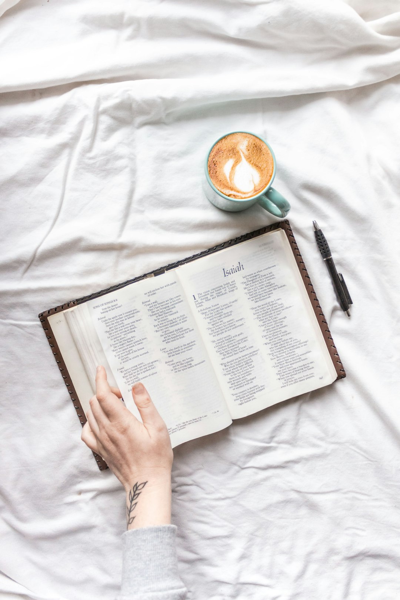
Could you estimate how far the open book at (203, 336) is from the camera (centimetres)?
71.1 centimetres
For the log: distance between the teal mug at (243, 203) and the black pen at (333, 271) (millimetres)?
157 millimetres
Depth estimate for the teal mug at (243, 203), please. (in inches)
26.4 inches
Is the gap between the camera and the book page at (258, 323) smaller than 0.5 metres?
no
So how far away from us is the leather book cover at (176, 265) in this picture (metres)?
0.709 metres
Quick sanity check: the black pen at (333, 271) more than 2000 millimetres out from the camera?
no
